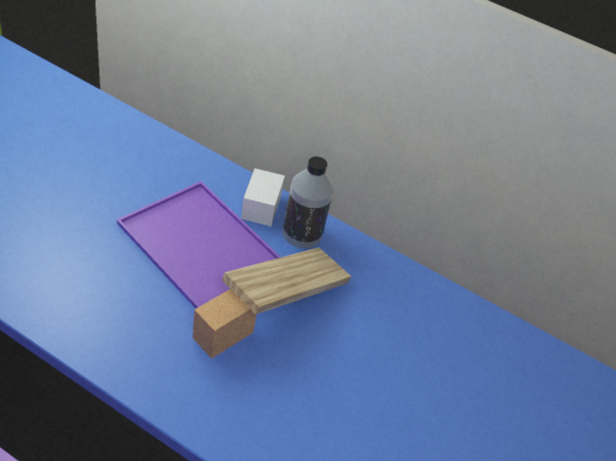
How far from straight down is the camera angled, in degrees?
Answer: 45
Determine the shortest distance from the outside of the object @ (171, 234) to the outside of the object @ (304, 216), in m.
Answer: 0.04
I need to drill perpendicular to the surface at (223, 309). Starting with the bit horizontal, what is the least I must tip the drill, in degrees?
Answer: 90
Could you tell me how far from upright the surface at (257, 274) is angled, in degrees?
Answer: 70
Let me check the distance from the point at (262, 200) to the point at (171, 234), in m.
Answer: 0.16
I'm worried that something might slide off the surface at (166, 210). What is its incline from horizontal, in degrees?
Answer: 0
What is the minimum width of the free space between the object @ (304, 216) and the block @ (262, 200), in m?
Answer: 0.02
